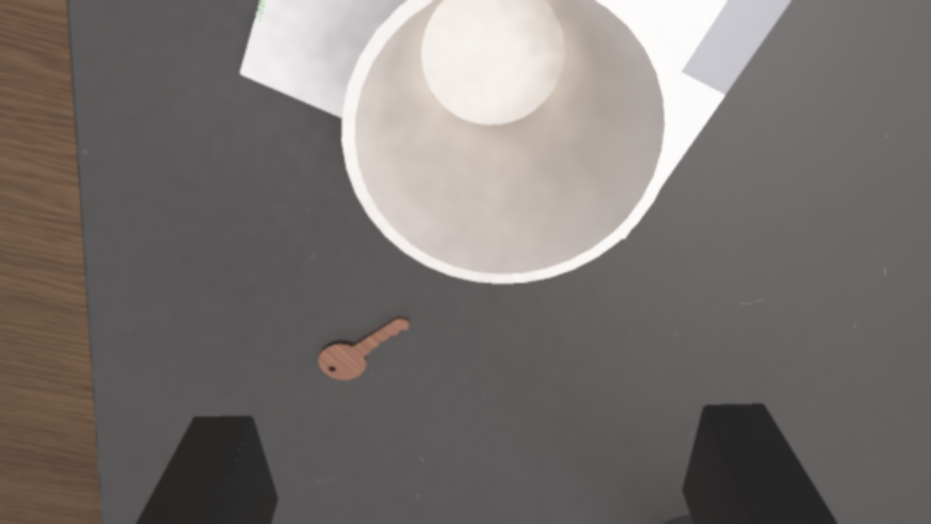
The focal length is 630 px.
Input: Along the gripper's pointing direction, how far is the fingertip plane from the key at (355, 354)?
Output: 17.8 centimetres
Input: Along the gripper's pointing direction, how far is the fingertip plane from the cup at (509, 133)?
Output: 16.2 centimetres
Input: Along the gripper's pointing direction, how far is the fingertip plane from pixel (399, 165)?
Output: 11.1 centimetres
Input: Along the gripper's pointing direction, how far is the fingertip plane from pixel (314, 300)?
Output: 18.2 centimetres
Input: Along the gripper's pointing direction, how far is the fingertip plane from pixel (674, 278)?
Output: 18.3 centimetres
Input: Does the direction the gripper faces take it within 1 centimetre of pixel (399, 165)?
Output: no
